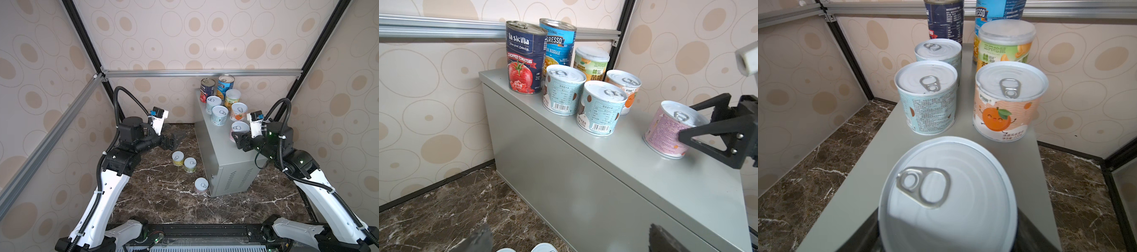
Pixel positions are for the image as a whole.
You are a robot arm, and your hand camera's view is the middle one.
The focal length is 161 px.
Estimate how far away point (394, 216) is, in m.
0.440
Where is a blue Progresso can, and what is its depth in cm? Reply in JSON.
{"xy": [559, 42], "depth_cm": 34.6}
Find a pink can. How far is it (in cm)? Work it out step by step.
Position in the image: (666, 130)
Opposite edges: (655, 151), (689, 106)
Apparent size = √((689 − 655)² + (151 − 106)²) = 56 px
Actual size ≈ 9.1 cm
Distance = focal length × actual size / apparent size = 161 × 9.1 / 56 = 26.2 cm
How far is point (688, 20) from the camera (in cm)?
57.4
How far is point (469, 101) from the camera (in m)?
0.489
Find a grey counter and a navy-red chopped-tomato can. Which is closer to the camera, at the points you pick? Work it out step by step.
Grey counter: pixel (666, 188), depth ≈ 21.9 cm
Navy-red chopped-tomato can: pixel (525, 56), depth ≈ 28.8 cm
Comparison: 21.9 < 28.8
Closer: grey counter
